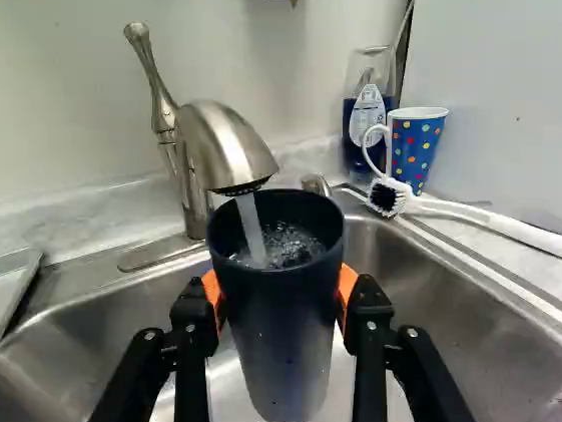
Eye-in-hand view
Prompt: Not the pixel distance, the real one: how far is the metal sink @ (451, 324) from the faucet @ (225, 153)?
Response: 362 mm

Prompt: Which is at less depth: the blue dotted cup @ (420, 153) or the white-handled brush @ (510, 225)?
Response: The white-handled brush

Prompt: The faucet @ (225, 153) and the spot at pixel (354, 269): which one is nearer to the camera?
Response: The faucet @ (225, 153)

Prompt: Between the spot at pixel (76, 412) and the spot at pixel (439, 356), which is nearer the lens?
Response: The spot at pixel (439, 356)

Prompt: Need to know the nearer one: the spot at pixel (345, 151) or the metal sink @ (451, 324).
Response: The metal sink @ (451, 324)

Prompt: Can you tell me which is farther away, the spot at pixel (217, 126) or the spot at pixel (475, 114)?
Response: The spot at pixel (475, 114)

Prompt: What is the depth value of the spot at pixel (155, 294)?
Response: 337 mm

